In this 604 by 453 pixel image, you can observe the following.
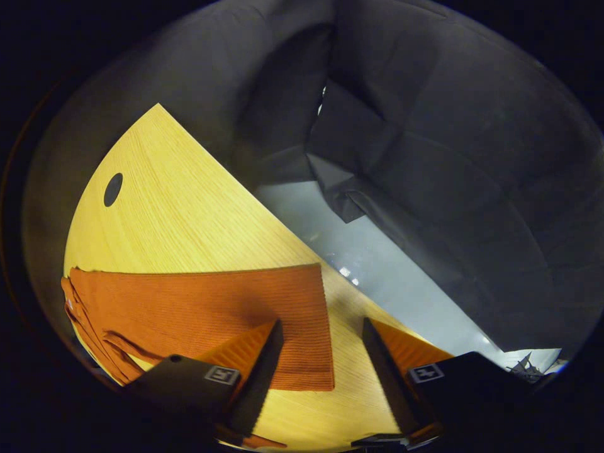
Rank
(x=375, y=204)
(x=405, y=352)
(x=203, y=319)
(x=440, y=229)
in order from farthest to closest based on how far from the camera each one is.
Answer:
(x=375, y=204), (x=440, y=229), (x=203, y=319), (x=405, y=352)

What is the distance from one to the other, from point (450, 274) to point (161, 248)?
821 mm

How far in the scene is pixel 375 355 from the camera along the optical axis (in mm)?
87

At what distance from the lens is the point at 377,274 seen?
0.862 metres

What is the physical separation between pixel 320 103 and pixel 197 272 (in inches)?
25.32

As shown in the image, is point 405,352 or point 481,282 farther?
point 481,282

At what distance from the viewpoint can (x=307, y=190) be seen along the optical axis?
0.951 metres

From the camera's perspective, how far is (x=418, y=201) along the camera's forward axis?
526 millimetres

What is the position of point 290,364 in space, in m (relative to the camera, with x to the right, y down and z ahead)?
(-0.012, 0.111, 0.113)

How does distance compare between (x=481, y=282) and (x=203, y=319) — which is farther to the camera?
(x=481, y=282)

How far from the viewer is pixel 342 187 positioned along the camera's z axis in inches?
31.93

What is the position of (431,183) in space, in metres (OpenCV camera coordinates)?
(0.326, -0.129, 0.429)

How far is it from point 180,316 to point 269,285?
89 mm

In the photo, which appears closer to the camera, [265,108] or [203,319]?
[203,319]

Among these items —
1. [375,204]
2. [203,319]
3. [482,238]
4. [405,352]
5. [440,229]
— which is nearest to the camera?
[405,352]

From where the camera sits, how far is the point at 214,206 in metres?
0.149

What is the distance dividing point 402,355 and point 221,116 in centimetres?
54.8

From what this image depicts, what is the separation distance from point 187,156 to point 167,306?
15.8 cm

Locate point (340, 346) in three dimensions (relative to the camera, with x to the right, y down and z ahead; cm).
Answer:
(2.5, 9.8, 12.0)

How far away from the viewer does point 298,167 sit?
0.859 metres

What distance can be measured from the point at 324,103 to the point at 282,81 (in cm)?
18.8

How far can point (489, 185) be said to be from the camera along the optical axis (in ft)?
0.897

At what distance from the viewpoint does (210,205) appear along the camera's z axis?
5.91 inches
